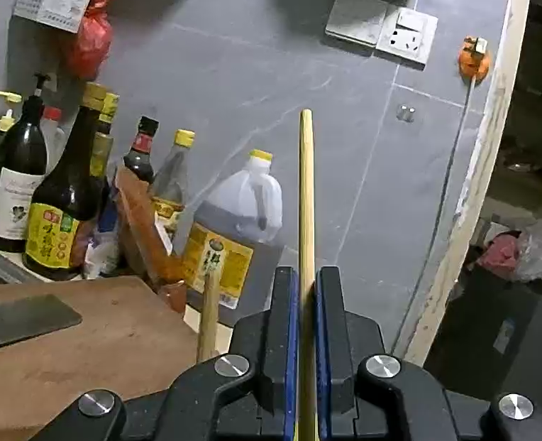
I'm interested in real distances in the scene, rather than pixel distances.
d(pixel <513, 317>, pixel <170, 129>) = 99.2 cm.
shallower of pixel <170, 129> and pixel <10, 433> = Pixel <10, 433>.
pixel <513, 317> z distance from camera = 104.3 cm.
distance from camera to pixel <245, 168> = 62.9 cm.
